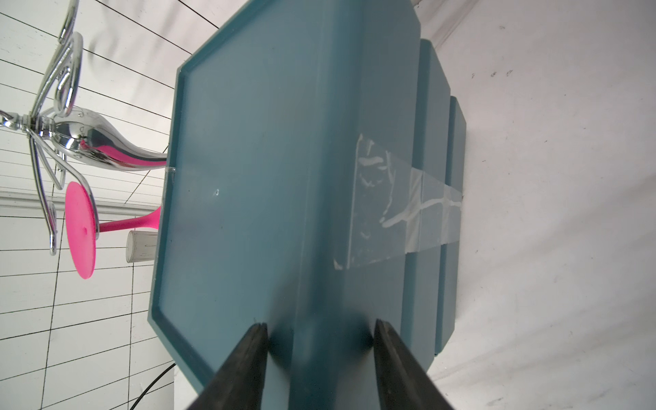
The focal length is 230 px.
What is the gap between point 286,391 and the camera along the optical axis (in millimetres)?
86

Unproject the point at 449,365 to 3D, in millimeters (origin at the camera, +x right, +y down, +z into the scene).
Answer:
(136, 157, 241)

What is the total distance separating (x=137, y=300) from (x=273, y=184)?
0.94 m

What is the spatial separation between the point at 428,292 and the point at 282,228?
119 mm

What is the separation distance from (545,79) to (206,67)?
300 millimetres

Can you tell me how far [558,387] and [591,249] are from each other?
11.0 centimetres

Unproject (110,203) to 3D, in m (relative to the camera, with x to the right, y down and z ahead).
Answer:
(-0.689, -0.004, 0.753)

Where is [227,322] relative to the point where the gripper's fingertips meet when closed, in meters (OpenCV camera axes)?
(-0.050, 0.007, 0.026)

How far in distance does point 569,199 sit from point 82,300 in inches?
41.94

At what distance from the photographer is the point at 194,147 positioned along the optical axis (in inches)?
6.77

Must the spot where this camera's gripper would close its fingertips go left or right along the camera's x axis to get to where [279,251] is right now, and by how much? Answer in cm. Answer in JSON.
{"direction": "left", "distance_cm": 1.8}

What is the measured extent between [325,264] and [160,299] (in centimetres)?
18.1

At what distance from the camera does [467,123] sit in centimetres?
25.4

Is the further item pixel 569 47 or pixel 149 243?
pixel 149 243

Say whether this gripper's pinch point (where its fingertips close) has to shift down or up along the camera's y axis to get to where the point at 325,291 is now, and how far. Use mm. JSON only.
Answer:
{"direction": "up", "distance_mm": 23}

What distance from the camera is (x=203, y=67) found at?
0.581 feet

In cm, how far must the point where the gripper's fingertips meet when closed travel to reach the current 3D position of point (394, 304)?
4.1

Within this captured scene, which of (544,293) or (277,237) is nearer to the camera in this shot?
(277,237)

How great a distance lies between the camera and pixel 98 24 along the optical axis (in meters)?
0.28

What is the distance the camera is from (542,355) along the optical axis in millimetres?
198

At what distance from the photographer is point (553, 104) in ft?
0.69

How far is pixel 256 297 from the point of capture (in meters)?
0.11

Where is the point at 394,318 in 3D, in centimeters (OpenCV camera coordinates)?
(3.8, 5.4, 11.6)

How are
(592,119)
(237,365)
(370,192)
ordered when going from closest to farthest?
(237,365) < (370,192) < (592,119)

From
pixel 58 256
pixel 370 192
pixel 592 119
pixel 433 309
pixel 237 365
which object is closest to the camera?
pixel 237 365

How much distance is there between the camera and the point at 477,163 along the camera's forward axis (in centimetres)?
24.5

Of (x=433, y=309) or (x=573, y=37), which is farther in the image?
(x=573, y=37)
